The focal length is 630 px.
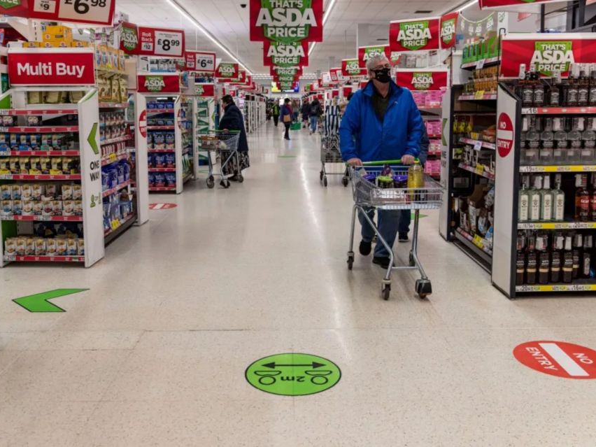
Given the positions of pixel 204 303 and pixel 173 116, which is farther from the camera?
pixel 173 116

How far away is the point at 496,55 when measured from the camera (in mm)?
5350

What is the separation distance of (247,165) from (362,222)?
21.7 feet

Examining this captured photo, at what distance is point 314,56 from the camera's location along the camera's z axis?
36713 millimetres

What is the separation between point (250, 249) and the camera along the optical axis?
6.36m

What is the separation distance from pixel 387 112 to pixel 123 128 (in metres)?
3.19

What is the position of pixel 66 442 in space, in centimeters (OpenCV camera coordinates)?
(-99, 94, 269)

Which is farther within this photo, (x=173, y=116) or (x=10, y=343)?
(x=173, y=116)

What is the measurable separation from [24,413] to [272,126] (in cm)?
4017

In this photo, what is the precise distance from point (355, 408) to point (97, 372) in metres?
1.42

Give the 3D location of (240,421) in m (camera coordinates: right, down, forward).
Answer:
(-0.26, 0.90, 2.88)

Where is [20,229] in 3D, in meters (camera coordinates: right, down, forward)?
(-2.65, 0.06, 6.00)

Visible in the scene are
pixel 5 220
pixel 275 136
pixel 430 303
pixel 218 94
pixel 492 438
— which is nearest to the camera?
pixel 492 438

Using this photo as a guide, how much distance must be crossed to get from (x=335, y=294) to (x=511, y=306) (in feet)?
4.19

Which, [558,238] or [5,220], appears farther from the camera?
[5,220]

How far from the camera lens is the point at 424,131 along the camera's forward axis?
18.8 ft

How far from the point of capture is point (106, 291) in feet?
16.3

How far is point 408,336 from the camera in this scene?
3.96 metres

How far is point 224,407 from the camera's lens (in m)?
3.01

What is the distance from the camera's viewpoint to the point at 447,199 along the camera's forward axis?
22.0 feet

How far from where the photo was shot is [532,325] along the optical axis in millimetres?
4163

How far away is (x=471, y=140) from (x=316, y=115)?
1027 inches

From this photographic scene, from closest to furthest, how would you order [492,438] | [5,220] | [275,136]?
[492,438] → [5,220] → [275,136]
